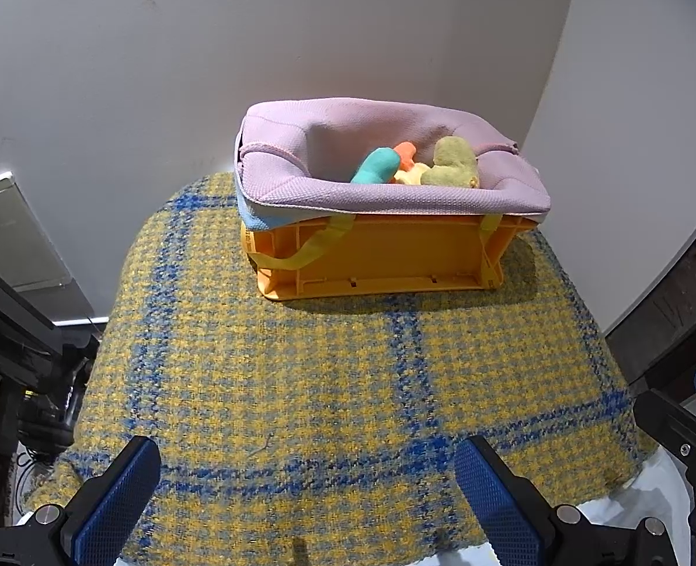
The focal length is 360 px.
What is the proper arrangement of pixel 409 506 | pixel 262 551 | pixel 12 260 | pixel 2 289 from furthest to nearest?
pixel 12 260
pixel 2 289
pixel 409 506
pixel 262 551

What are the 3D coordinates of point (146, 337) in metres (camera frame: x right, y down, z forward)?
(-0.188, 0.047, 0.294)

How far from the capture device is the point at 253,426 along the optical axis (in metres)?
0.257

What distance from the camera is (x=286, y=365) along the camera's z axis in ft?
0.980

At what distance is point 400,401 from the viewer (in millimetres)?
292

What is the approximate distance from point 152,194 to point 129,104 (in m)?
0.161

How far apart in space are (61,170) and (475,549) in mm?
672

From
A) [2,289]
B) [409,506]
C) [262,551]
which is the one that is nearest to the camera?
[262,551]

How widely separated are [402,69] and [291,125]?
278 mm

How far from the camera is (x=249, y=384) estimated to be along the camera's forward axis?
0.282 m

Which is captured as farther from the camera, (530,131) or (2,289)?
(530,131)

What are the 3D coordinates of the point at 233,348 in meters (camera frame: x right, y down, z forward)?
(-0.102, 0.057, 0.303)

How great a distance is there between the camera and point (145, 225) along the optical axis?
1.284ft

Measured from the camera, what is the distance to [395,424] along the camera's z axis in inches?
10.85

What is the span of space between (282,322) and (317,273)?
0.188 ft

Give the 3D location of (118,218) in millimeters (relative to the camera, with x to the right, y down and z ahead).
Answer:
(-367, -118, 492)

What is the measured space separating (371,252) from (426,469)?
195 mm

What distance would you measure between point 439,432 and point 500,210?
0.195m

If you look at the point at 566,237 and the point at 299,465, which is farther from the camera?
the point at 566,237

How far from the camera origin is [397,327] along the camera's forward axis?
1.120 ft

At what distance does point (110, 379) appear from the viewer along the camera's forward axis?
0.856 feet

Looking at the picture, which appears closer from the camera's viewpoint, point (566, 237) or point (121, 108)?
point (121, 108)

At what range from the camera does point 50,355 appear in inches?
17.27
